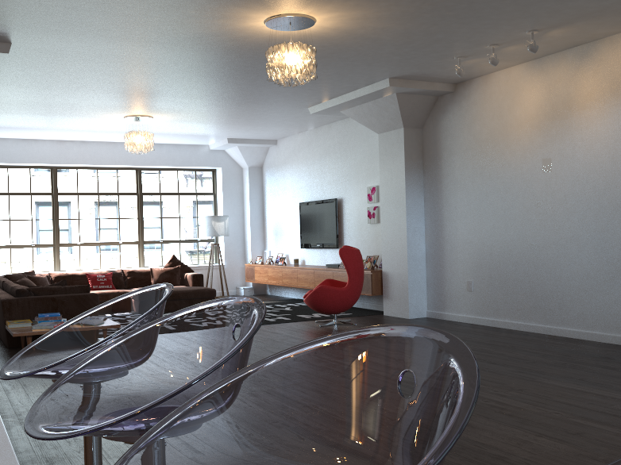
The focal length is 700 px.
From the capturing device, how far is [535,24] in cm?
640

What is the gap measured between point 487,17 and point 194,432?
5803mm

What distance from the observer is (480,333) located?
7840 mm

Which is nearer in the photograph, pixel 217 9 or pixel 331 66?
pixel 217 9

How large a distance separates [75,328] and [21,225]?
11259 millimetres

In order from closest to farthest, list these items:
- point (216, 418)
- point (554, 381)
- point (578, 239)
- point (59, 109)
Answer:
point (216, 418), point (554, 381), point (578, 239), point (59, 109)

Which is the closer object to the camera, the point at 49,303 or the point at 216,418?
the point at 216,418

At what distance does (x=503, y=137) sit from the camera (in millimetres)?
8188

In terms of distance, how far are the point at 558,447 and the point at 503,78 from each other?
5405 mm

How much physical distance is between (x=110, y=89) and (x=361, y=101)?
10.6 feet

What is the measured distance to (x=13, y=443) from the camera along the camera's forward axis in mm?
4026

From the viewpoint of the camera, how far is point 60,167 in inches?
505

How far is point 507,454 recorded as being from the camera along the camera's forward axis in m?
3.60

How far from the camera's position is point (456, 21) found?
246 inches

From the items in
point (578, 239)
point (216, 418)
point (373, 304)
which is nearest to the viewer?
point (216, 418)

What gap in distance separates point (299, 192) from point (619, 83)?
22.0 feet

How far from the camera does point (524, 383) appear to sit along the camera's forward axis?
524cm

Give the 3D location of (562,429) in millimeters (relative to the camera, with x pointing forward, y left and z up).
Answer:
(4013, -1433, -1122)

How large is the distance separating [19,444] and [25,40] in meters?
3.88

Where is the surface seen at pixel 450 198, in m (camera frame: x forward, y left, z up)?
(9.03, -1.79, 0.43)

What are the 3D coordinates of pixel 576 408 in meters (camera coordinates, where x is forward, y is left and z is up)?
(4.48, -1.69, -1.12)

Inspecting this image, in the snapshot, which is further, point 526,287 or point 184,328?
point 526,287

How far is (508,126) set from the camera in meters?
8.10
